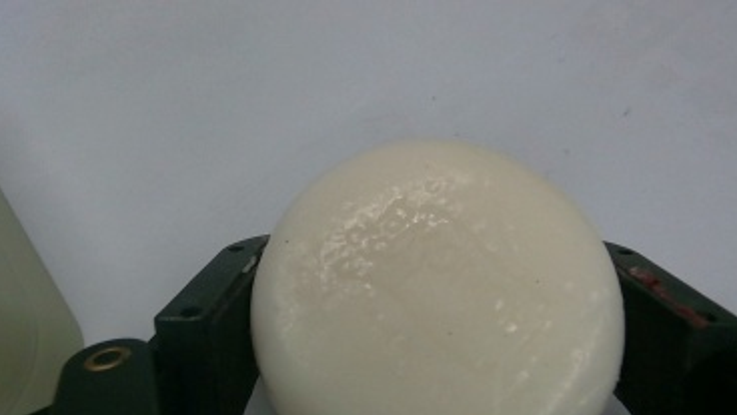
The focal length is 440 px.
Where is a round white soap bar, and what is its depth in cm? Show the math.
Position in the image: (437, 309)
Edges: (253, 311), (621, 311)
Size in the image = 621 − 253 = 368 px
True size ≈ 6.0 cm
Distance = focal length × true size / size in the image = 440 × 6.0 / 368 = 7.2 cm
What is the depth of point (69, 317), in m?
0.108
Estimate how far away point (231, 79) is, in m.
0.142
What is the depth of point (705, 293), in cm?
10.7
